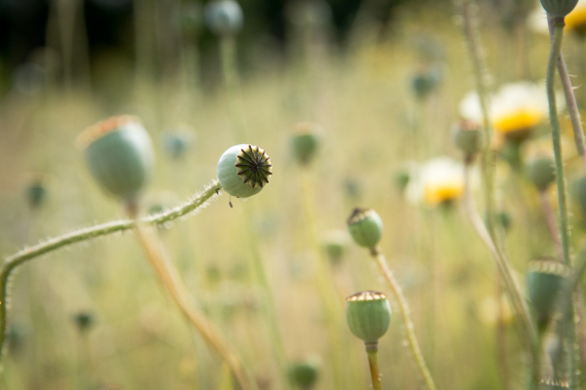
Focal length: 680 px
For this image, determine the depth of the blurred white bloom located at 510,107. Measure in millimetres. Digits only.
257
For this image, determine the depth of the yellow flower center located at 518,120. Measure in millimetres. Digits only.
252
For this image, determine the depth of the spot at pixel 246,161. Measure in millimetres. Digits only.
142
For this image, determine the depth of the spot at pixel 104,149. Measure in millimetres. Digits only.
170
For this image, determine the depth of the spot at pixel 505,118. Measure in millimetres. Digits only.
254
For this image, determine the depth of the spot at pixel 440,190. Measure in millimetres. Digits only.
277
